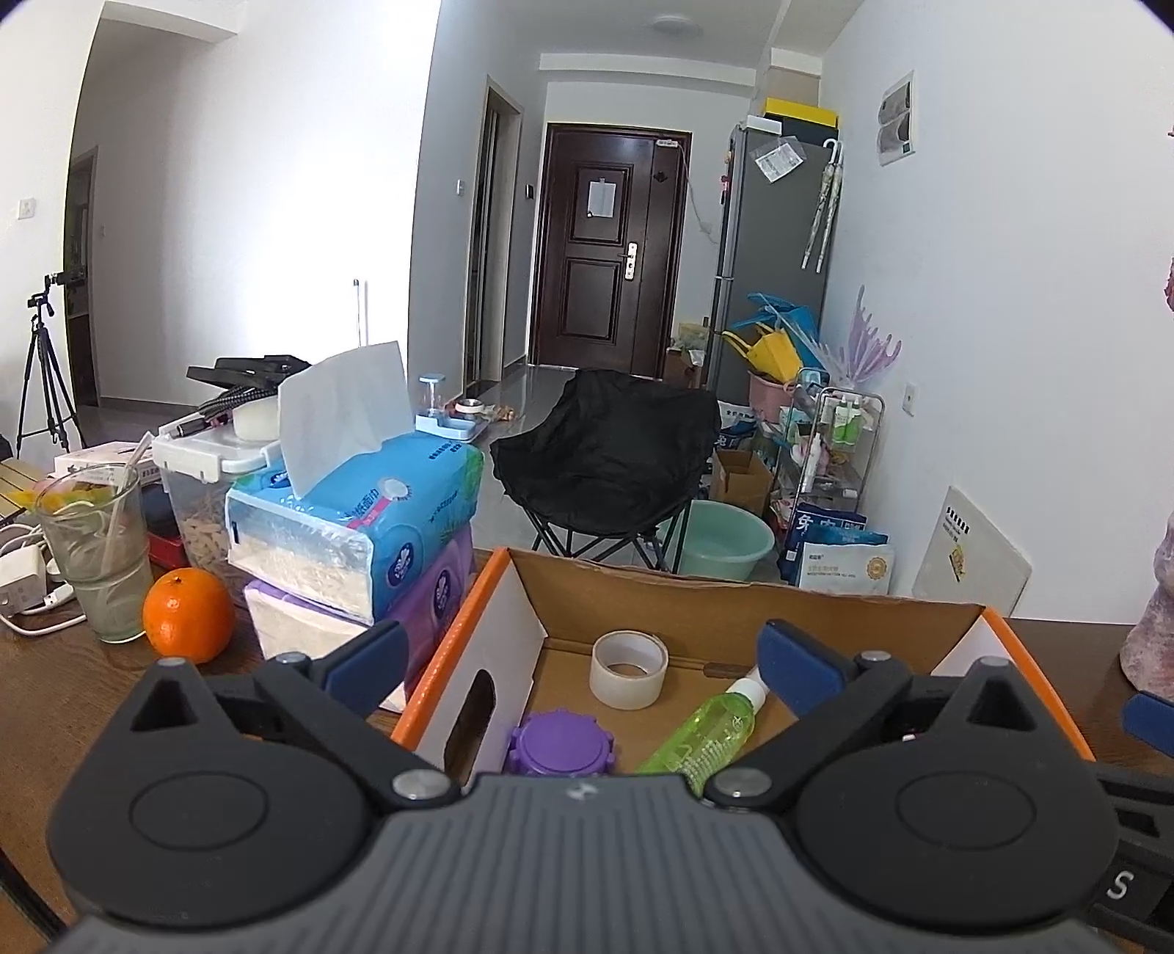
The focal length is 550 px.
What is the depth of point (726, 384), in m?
2.803
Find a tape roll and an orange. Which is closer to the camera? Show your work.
Tape roll: at (625, 647), depth ~ 32.4 cm
Orange: at (189, 617), depth ~ 25.9 cm
Compare the depths: 25.9 < 32.4
Closer to the camera: orange
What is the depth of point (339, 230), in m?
2.252
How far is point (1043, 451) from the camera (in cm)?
82.6
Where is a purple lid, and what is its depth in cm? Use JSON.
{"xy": [552, 743], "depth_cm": 25.0}
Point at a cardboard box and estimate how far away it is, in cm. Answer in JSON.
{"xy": [515, 650], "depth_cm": 29.5}
